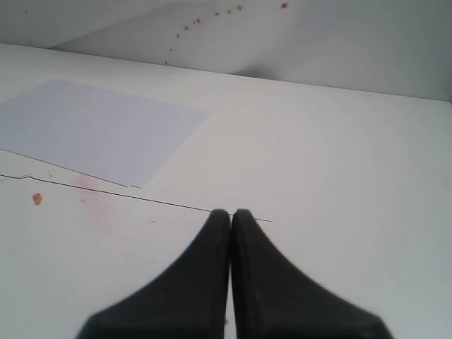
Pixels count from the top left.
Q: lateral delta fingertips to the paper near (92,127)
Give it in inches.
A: 7 in left, approximately.
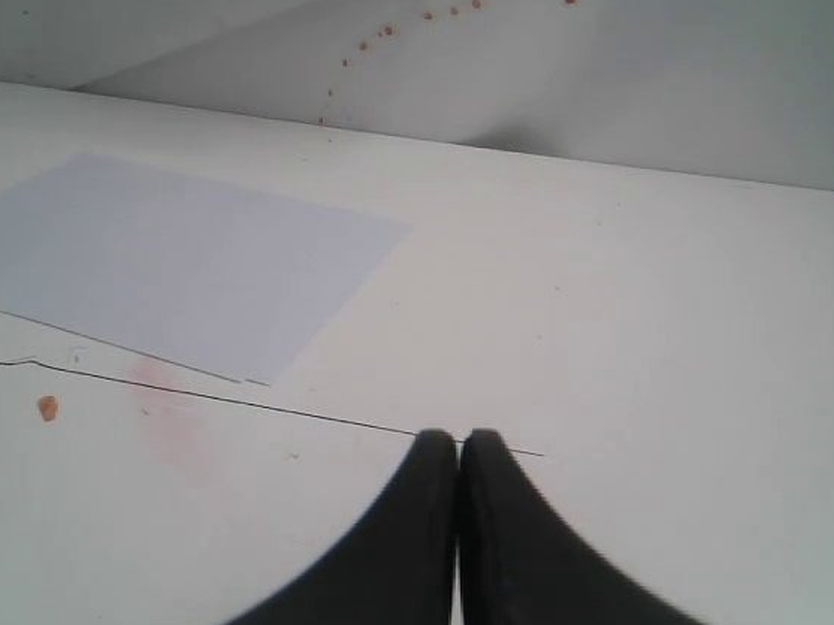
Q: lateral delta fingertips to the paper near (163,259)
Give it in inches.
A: 7 in left, approximately.
